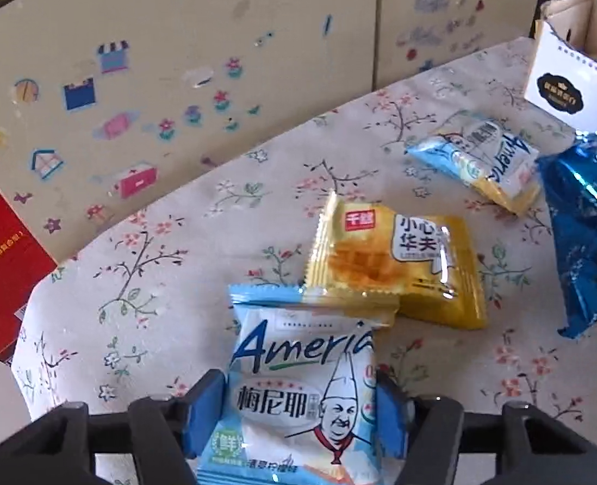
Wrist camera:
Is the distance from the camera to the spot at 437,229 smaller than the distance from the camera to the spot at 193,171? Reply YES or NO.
YES
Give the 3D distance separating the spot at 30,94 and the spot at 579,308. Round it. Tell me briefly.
Estimated: 27 centimeters.
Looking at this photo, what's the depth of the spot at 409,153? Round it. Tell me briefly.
24 centimeters or so.
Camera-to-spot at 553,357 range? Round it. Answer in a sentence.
It's about 16 centimeters away.
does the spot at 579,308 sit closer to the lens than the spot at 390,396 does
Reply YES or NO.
NO
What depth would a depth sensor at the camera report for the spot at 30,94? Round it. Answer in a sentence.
The depth is 16 centimeters.
